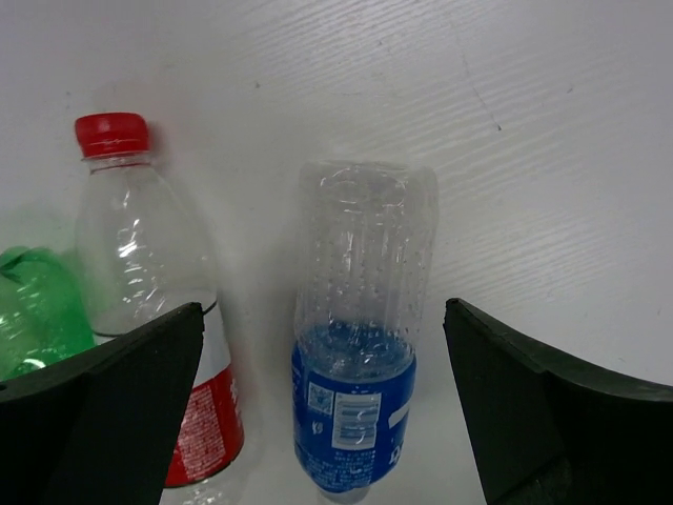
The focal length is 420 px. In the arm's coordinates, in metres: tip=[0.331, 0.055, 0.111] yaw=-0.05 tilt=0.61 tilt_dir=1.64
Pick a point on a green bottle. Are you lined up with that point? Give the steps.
Green bottle: at (45, 328)
Going straight down, the gripper lands at: (342, 247)
Error right in the picture ≈ -0.150 m
Error up in the picture ≈ -0.033 m
Picture right, in the arm's axes = (cos(yaw), sin(yaw)) = (cos(-0.05), sin(-0.05)) = (0.999, -0.050)
Picture up, in the arm's axes = (-sin(yaw), cos(yaw)) = (0.050, 0.999)
Move = error right × picture right + error up × picture up = -0.150 × (0.999, -0.050) + (-0.033) × (0.050, 0.999) = (-0.151, -0.025) m
Target = tip + move = (0.331, 0.055) + (-0.151, -0.025) = (0.180, 0.030) m
Length of the move = √((-0.151)² + (-0.025)²) = 0.153 m
Lined up (within 0.02 m)? 0.153 ≥ 0.02, so no
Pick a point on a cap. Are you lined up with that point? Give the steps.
Cap: at (108, 134)
Going straight down, the gripper lands at: (342, 247)
Error right in the picture ≈ -0.105 m
Error up in the picture ≈ 0.063 m
Picture right, in the arm's axes = (cos(yaw), sin(yaw)) = (cos(-0.05), sin(-0.05)) = (0.999, -0.050)
Picture up, in the arm's axes = (-sin(yaw), cos(yaw)) = (0.050, 0.999)
Move = error right × picture right + error up × picture up = -0.105 × (0.999, -0.050) + 0.063 × (0.050, 0.999) = (-0.102, 0.068) m
Target = tip + move = (0.331, 0.055) + (-0.102, 0.068) = (0.229, 0.123) m
Length of the move = √((-0.102)² + 0.068²) = 0.123 m
Lined up (within 0.02 m)? 0.123 ≥ 0.02, so no
